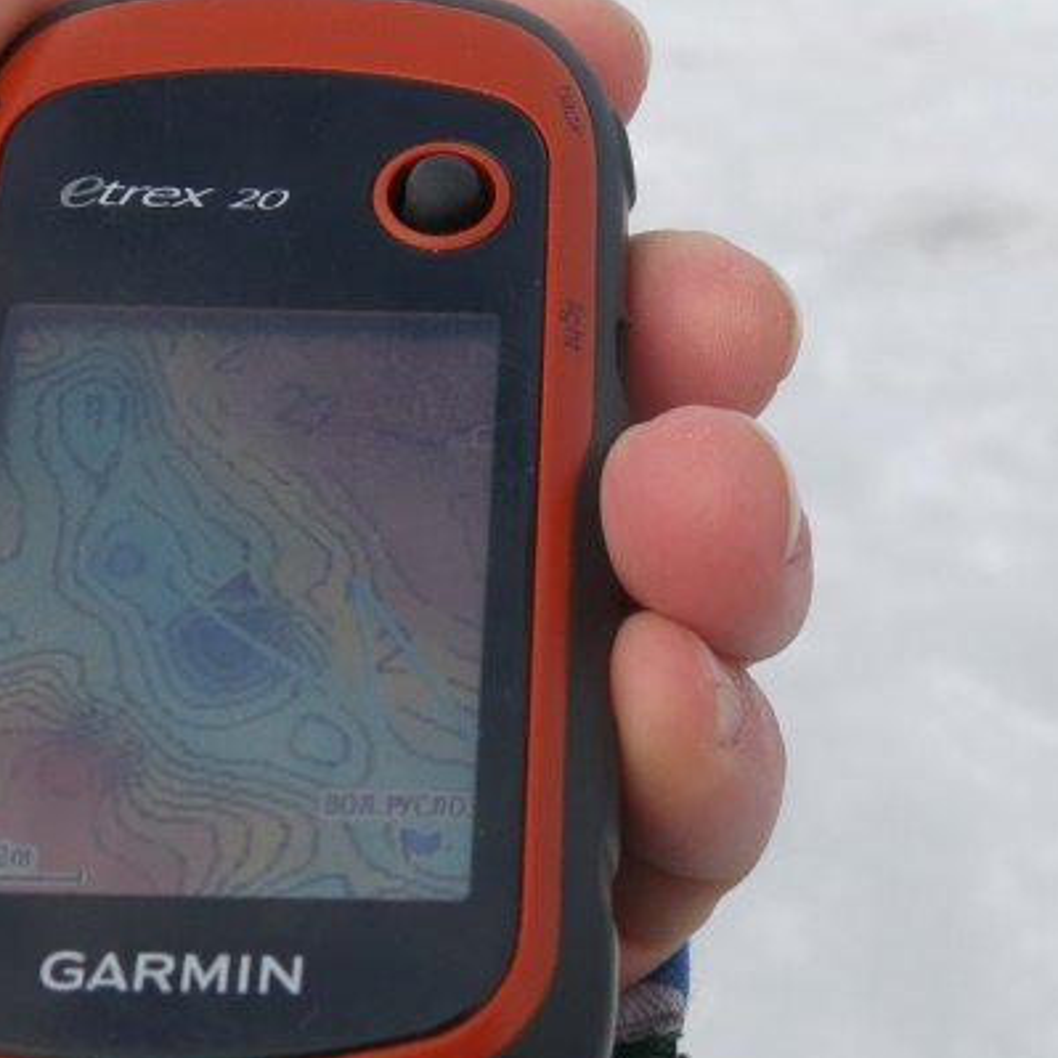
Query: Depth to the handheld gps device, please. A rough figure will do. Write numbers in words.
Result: Twenty-three centimetres.
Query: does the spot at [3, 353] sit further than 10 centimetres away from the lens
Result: Yes.
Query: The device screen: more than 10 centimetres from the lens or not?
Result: Yes.
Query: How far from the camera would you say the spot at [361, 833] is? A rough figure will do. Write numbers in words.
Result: Twenty-two centimetres.
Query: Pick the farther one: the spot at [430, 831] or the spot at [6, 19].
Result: The spot at [6, 19].
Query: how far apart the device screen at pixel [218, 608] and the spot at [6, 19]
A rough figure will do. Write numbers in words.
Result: Six centimetres.
